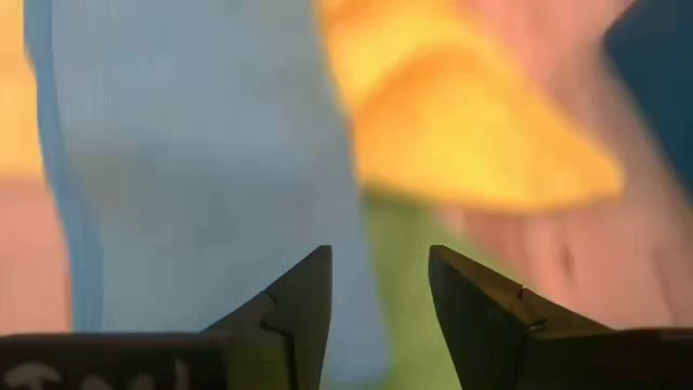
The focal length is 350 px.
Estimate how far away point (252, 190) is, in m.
0.197
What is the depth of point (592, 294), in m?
0.198
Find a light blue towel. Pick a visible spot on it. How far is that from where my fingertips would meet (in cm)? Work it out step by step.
Where the fingertips would meet: pixel (381, 257), depth ≈ 10.9 cm
Light blue towel: pixel (193, 133), depth ≈ 20.0 cm
Forward = object depth - fingertip depth = 20.0 - 10.9 = 9.1 cm
Right of the fingertips ≈ -9.8 cm
Down from the fingertips ≈ -5.5 cm
Distance = sqrt(forward^2 + right^2 + down^2) = sqrt(9.1^2 + (-9.8)^2 + (-5.5)^2) = 14.5 cm
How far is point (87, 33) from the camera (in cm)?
20.4
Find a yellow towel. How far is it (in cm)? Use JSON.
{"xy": [466, 140], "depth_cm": 19.8}
